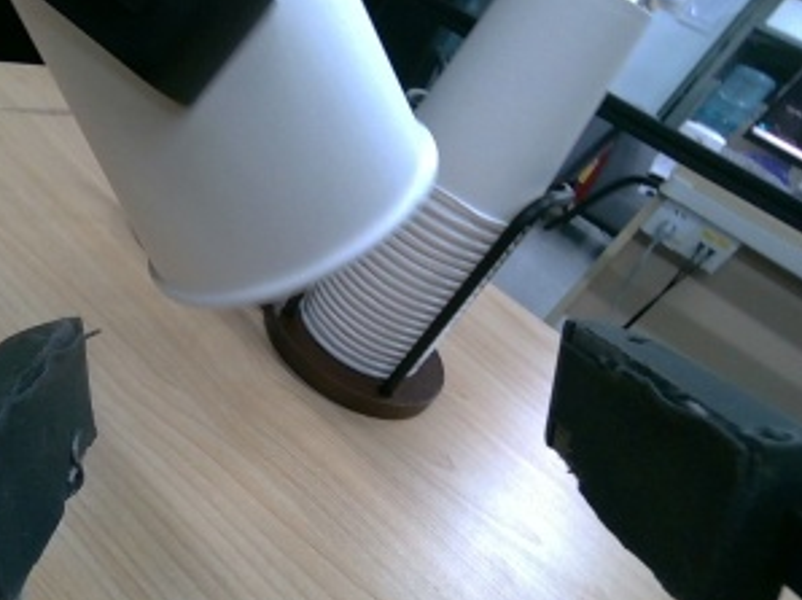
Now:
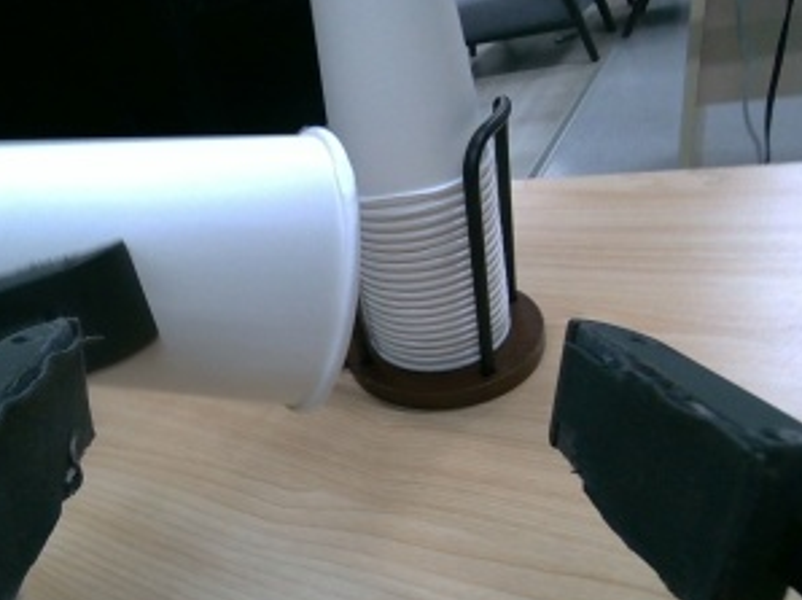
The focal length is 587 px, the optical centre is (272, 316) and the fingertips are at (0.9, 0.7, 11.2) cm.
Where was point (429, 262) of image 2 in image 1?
[421, 270]
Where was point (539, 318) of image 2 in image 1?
[441, 378]
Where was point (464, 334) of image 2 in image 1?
[390, 349]
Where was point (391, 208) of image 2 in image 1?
[439, 204]
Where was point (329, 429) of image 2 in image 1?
[220, 347]
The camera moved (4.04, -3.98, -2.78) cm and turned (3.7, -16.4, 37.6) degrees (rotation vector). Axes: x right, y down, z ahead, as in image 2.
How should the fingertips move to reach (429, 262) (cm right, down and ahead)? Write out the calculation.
Match in image 1: (421, 270)
Lens distortion: small
Without the rotation = (421, 270) rotated by (-3.7, 16.4, -37.6) degrees = (548, 156)
Parallax in x = 548 - 429 = 119 px
Pixels from centre = 548 - 272 = 276 px
Depth = (focal length * move right - pixels from centre * move ahead) / parallax = (587 * 4.04 - 276 * (-2.78)) / 119 = (2371.48 - (-767.28)) / 119 = 3138.76 / 119 = 26.4 cm
Right of the camera = (x - centre x) * depth / focal length = (429 - 272) * 26.4 / 587 = 7.1 cm
Down from the camera = (y - centre y) * depth / focal length = (262 - 316) * 26.4 / 587 = -2.4 cm
Offset = (right, down, depth) - fingertips = (7.1, -2.4, 26.4) - (0.9, 0.7, 11.2) = (6.2, -3.1, 15.2) cm
Between the fingers? no
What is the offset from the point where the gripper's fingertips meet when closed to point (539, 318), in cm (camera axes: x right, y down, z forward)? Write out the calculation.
Match in image 1: (441, 378)
Lens distortion: small
Without the rotation = (441, 378) rotated by (-3.7, 16.4, -37.6) degrees = (650, 233)
Parallax in x = 650 - 539 = 111 px
Pixels from centre = 650 - 272 = 378 px
Depth = (focal length * move right - pixels from centre * move ahead) / parallax = (587 * 4.04 - 378 * (-2.78)) / 111 = (2371.48 - (-1050.84)) / 111 = 3422.32 / 111 = 30.8 cm
Right of the camera = (x - centre x) * depth / focal length = (539 - 272) * 30.8 / 587 = 14.0 cm
Down from the camera = (y - centre y) * depth / focal length = (318 - 316) * 30.8 / 587 = 0.1 cm
Offset = (right, down, depth) - fingertips = (14.0, 0.1, 30.8) - (0.9, 0.7, 11.2) = (13.1, -0.6, 19.6) cm
Between the fingers? no
